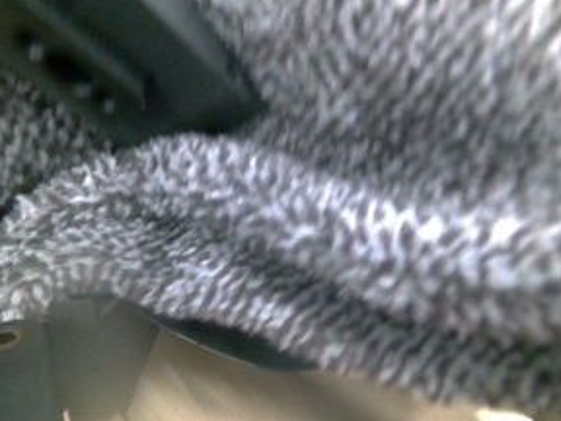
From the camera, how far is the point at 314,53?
About 55 millimetres
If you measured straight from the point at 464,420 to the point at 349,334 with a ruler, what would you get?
About 49 millimetres
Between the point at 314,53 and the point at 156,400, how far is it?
About 76 millimetres
